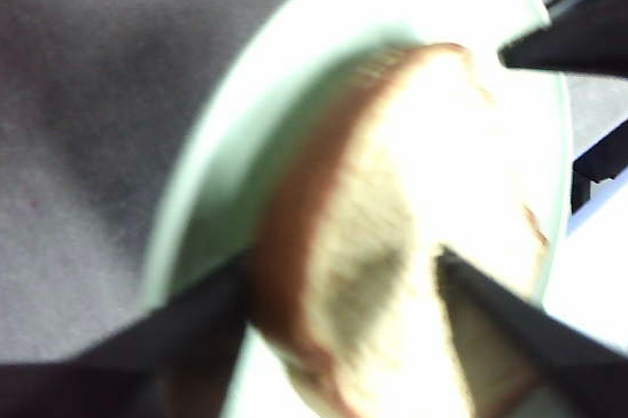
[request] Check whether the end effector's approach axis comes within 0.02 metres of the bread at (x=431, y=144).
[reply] no
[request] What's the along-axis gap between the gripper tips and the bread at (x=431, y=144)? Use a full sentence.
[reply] The fingertips would draw level with the bread at (x=431, y=144) after a forward move of 0.8 centimetres.
